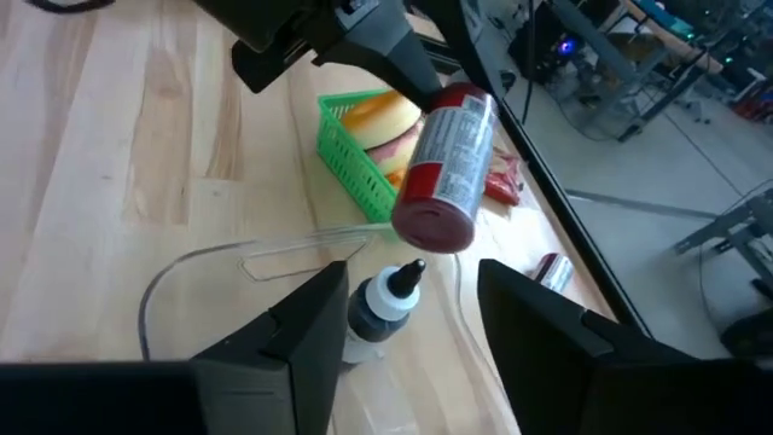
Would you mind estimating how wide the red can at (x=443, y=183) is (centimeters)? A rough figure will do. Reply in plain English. A grasp on the red can at (x=443, y=183) requires a jaw opening of about 3 cm.
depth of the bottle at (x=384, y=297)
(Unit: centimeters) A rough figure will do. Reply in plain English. The depth of the bottle at (x=384, y=297) is 21 cm.
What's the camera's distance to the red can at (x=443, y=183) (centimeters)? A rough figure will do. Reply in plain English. The red can at (x=443, y=183) lies at roughly 15 cm from the camera.
